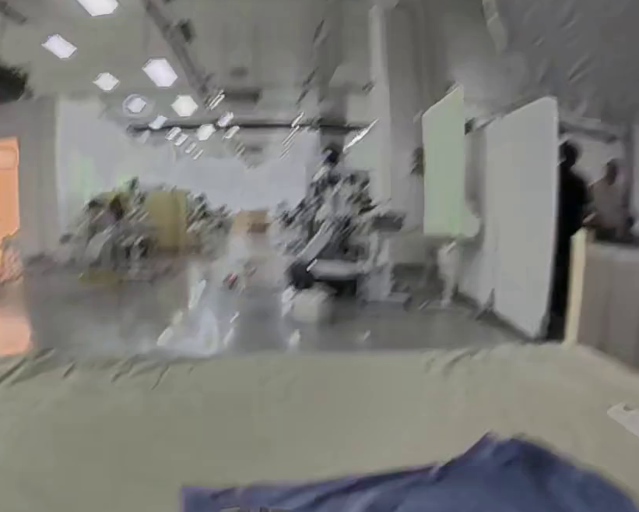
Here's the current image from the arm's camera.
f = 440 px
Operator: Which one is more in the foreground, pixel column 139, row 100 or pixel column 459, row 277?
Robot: pixel column 459, row 277
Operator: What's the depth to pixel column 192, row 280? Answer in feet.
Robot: about 17.4 ft
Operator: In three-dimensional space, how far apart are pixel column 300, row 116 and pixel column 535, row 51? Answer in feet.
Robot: about 22.6 ft
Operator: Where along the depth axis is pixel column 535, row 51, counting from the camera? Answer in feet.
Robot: about 4.4 ft
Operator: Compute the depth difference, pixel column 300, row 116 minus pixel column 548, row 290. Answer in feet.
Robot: about 16.5 ft
